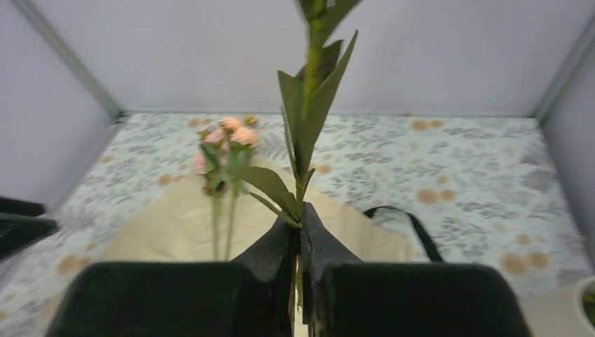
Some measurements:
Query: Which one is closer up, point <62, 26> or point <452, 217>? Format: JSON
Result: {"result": "point <452, 217>"}
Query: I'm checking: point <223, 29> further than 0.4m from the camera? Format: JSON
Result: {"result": true}
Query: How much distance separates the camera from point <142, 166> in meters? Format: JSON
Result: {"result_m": 0.794}
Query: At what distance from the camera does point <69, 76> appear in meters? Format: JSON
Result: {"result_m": 0.844}
